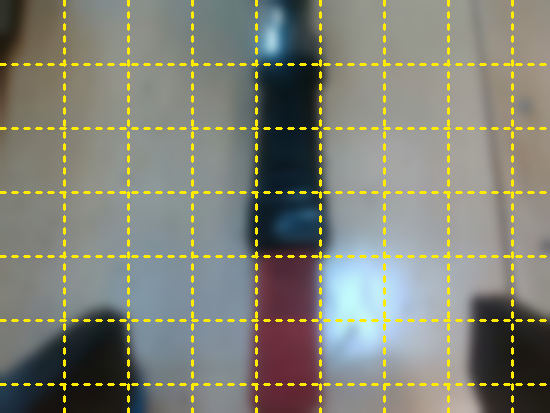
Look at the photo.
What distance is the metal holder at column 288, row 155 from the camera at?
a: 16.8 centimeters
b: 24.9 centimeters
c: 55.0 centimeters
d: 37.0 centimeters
a

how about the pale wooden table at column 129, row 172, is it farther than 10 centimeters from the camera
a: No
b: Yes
b

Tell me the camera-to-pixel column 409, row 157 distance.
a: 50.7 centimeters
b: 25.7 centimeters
b

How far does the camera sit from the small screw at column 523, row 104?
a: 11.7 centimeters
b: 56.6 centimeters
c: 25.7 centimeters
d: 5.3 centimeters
c

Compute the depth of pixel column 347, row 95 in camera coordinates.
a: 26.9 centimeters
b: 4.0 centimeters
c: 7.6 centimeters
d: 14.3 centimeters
a

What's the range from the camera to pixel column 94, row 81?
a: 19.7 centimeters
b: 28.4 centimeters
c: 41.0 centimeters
b

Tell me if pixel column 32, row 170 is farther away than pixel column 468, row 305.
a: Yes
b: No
a

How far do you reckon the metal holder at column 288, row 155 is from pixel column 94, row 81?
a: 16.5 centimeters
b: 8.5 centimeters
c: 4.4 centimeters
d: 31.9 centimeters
a

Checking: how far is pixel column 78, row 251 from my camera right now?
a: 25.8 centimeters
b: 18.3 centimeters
a

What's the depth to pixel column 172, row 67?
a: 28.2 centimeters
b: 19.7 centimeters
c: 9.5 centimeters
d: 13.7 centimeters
a

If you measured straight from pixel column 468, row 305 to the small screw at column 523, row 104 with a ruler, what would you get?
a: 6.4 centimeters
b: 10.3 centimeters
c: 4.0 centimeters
b

